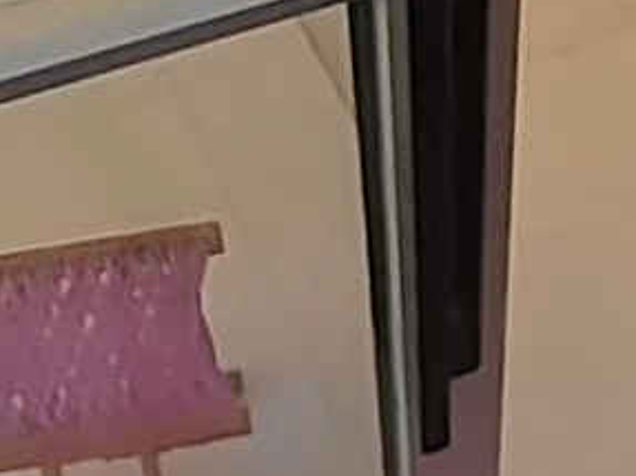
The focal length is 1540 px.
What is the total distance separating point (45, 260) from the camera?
5.035 feet

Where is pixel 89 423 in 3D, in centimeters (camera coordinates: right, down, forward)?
(-20.8, 17.1, 144.1)

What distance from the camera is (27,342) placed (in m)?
1.49

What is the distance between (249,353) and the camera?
1645 mm

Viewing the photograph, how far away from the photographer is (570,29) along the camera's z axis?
2.13 metres

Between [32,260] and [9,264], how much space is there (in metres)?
0.02

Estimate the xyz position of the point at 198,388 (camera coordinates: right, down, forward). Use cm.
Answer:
(-11.1, 14.1, 146.1)

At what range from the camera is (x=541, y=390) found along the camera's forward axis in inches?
69.48

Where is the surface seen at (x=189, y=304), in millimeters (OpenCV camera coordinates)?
(-121, 64, 1490)

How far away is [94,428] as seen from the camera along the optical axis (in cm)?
144.2

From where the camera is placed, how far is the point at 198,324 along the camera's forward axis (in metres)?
1.48

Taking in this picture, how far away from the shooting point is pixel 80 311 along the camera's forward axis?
1500 mm

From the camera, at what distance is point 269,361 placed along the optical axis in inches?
64.39

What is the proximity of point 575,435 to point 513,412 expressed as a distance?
0.09 metres

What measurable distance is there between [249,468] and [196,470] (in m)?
0.06
